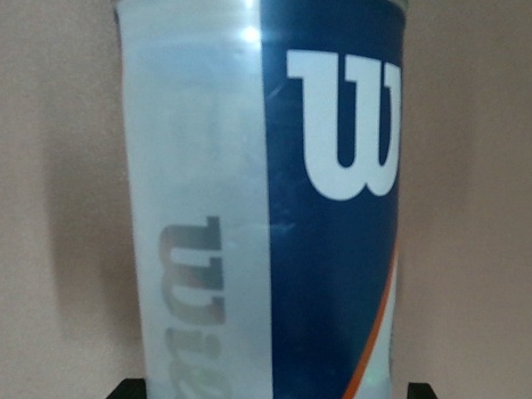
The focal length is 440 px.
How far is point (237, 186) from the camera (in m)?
0.091
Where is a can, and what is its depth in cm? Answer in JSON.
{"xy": [262, 67], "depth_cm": 8.6}
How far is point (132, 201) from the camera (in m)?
0.107
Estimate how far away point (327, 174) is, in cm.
9.3
